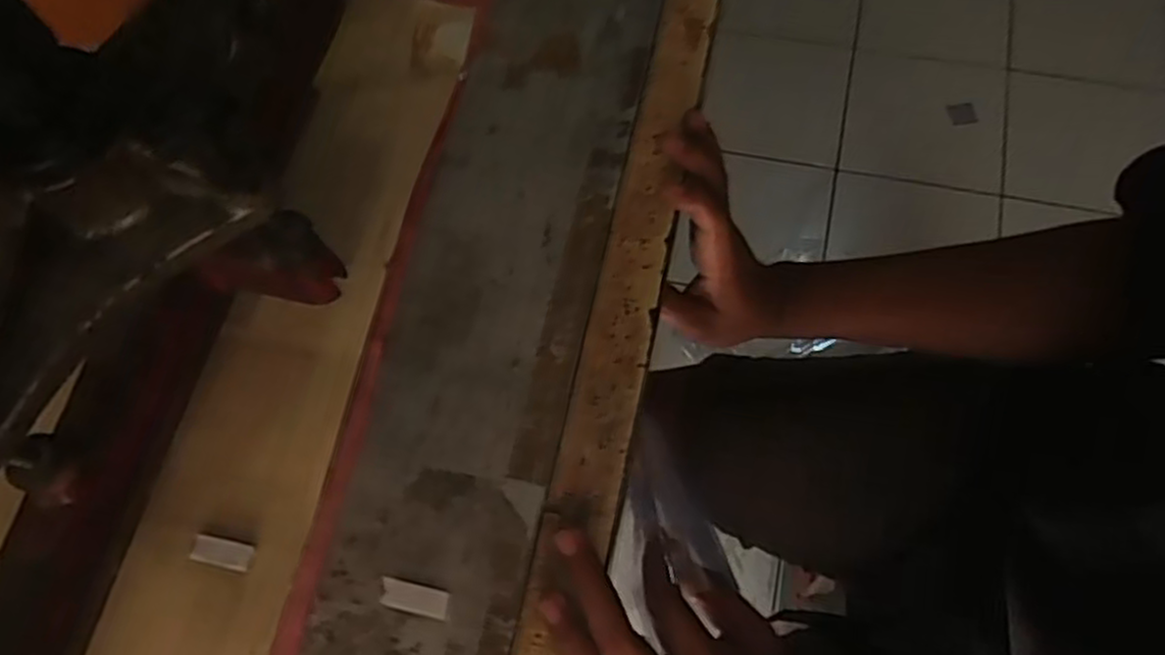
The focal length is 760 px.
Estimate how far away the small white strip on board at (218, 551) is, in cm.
36.1
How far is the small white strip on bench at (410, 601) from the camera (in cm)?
35.5
